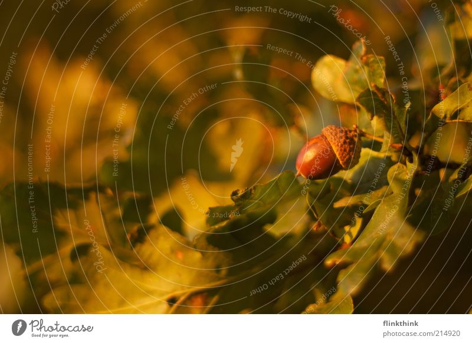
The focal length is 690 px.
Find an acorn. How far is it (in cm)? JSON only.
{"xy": [329, 152], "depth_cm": 25.0}
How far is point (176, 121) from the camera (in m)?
0.262
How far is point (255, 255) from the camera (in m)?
0.265
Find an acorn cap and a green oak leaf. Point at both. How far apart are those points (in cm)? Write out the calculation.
Acorn cap: at (344, 144), depth ≈ 25.0 cm
Green oak leaf: at (380, 236), depth ≈ 25.8 cm
Offset in the image plane ≈ 3.7 cm
Depth offset = 25.8 - 25.0 = 0.8 cm
Distance = √(offset in the image plane² + depth offset²) = √(3.7² + 0.8²) = 3.8 cm
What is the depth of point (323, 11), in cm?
25.9
